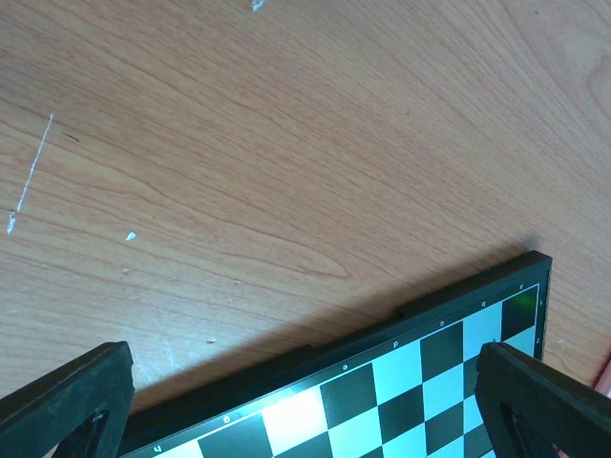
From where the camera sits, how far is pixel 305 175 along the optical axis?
17.3cm

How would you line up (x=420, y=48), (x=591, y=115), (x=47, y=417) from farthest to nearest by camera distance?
(x=591, y=115) → (x=420, y=48) → (x=47, y=417)

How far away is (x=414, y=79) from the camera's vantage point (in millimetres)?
181

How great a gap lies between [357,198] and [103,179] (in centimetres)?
11.3

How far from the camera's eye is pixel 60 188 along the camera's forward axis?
0.138 meters

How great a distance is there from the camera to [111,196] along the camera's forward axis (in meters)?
0.145

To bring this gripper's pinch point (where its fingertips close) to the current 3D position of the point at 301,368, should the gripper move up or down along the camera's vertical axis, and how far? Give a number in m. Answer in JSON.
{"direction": "down", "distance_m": 0.034}

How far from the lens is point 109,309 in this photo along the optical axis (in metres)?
0.156

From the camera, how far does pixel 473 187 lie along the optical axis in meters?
0.215

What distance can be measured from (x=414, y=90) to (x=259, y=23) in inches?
3.21

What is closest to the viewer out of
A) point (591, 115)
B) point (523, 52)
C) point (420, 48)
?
point (420, 48)

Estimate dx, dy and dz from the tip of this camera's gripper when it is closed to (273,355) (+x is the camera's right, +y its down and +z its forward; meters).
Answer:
(-0.015, 0.030, 0.098)

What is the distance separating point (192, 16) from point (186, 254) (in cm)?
9.4

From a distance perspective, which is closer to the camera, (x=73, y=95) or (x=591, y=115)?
(x=73, y=95)

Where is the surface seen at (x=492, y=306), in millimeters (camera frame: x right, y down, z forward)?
(116, 46, 225)

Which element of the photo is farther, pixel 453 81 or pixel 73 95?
pixel 453 81

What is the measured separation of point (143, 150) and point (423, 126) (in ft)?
0.439

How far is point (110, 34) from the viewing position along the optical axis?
130 mm

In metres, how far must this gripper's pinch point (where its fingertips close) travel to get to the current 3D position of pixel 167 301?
0.092

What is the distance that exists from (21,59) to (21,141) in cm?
2.7

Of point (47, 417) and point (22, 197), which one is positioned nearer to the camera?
point (47, 417)

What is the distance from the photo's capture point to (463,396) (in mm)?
239

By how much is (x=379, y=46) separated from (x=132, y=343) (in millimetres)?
174

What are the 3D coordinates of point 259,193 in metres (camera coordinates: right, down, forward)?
(-0.019, -0.017, 0.167)

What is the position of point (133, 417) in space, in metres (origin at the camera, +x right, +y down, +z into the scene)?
(-0.078, 0.086, 0.170)

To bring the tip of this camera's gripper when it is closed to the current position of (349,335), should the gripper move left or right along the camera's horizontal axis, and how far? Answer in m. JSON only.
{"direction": "right", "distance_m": 0.025}

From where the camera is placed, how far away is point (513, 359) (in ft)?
0.265
